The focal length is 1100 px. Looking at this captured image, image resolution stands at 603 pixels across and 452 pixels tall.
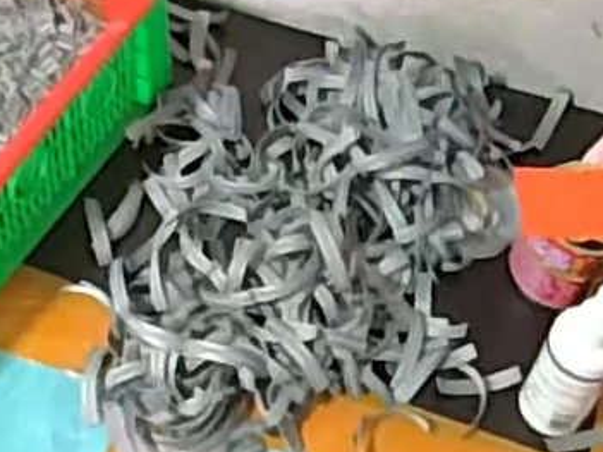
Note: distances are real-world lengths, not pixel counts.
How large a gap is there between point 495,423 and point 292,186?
19.1 centimetres

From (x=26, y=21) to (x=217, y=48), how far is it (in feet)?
0.488

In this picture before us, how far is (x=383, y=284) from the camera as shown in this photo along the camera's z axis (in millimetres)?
681

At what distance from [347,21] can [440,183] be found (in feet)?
0.514

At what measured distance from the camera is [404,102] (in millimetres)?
716

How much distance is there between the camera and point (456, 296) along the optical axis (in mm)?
718

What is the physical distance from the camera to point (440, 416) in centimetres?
65.3

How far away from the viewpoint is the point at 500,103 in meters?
0.763

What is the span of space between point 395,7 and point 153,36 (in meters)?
0.174

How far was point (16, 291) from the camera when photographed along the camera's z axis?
0.682m

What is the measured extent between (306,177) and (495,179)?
0.408 ft

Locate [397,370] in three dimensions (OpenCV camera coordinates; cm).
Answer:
(5.7, 8.5, 66.7)

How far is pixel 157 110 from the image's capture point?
0.746 meters

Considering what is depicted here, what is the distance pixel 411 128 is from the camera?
2.298 ft

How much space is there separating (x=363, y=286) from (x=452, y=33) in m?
0.212

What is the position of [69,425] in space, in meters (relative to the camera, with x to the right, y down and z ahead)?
(-0.133, 0.113, 0.641)

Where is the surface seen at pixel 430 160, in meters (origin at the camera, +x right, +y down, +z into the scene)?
(0.081, -0.042, 0.698)

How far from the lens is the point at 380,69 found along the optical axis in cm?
73.6
